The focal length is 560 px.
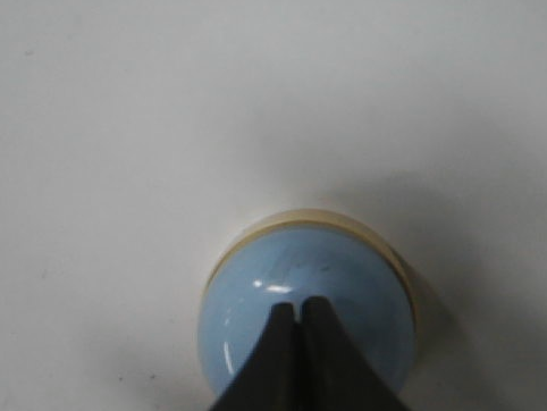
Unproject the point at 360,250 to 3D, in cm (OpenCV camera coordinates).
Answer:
(2.3, 1.2, 14.6)

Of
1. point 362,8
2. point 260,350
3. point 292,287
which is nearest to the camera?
point 260,350

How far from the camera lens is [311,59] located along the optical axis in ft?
0.535

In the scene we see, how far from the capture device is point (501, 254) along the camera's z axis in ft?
0.541

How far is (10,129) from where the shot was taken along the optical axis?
0.174 metres

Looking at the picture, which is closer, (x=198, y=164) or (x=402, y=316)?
(x=402, y=316)

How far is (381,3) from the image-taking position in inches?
6.27

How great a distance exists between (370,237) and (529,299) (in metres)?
0.052

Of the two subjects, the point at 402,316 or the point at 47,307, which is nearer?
the point at 402,316

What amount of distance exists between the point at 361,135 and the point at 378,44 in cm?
2.7

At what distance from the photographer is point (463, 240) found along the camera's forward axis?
0.165 metres

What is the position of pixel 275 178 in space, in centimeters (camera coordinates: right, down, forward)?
(0.1, -0.8, 16.9)

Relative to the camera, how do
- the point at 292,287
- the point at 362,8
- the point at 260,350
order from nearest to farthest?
the point at 260,350 → the point at 292,287 → the point at 362,8

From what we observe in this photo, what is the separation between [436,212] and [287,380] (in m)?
0.096

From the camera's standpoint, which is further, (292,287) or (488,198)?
(488,198)

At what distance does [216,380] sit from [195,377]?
0.036m

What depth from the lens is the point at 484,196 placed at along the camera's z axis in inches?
6.43

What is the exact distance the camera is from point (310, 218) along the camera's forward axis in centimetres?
16.3

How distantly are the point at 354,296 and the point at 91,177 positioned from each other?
0.292ft

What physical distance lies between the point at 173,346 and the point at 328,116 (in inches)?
3.39

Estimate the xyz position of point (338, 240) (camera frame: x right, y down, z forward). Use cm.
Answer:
(1.7, 0.9, 14.7)

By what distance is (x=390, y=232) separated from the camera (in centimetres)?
16.7

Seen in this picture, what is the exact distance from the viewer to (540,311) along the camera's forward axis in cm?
16.6
